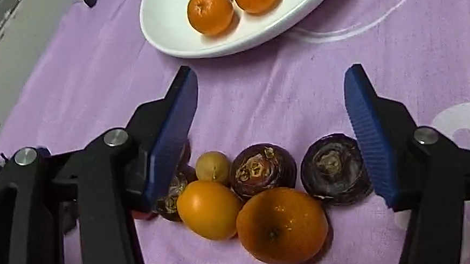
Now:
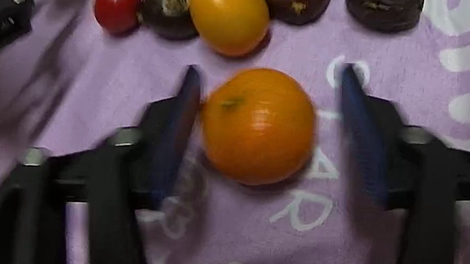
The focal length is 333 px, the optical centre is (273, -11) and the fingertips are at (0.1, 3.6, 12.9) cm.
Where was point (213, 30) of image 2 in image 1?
[199, 230]
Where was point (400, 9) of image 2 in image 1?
[346, 196]
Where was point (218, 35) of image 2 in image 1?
[203, 231]
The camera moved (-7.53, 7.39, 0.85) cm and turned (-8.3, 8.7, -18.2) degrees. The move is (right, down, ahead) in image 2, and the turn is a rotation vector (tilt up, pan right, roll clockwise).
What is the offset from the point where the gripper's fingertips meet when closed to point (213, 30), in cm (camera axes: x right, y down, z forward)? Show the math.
Same point in image 1: (199, 230)
Lens distortion: too large to triangulate
Estimated depth ≈ 14.6 cm
Right of the camera = (x - centre x) · depth / focal length = (213 - 273) · 14.6 / 333 = -2.6 cm
Down from the camera = (y - centre y) · depth / focal length = (30 - (-11)) · 14.6 / 333 = 1.8 cm
From the fingertips = (right, down, depth) - fingertips = (-2.6, 1.8, 14.6) - (0.1, 3.6, 12.9) = (-2.7, -1.8, 1.7) cm
Would closing now pinch that exact spot? no
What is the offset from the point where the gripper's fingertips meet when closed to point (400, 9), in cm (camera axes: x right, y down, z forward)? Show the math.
Same point in image 1: (346, 196)
Lens distortion: significant, but it mostly cancels in the depth
Corrected for the turn = (346, 196) rotated by (8.3, -8.7, 18.2) degrees = (237, 137)
Disparity in x = 237 - 400 = -163 px
Pixels from centre = 237 - 273 = -36 px
Depth = (focal length · move right - pixels from centre · move ahead) / disparity = (333 · (-7.53) - (-36) · 0.85) / (-163) = (-2507.49 - (-30.6)) / (-163) = -2476.89 / (-163) = 15.2 cm
Right of the camera ≈ 6.1 cm
Down from the camera ≈ 1.0 cm
From the fingertips = (right, down, depth) - fingertips = (6.1, 1.0, 15.2) - (0.1, 3.6, 12.9) = (6.0, -2.6, 2.3) cm
Would closing now pinch that exact spot? no
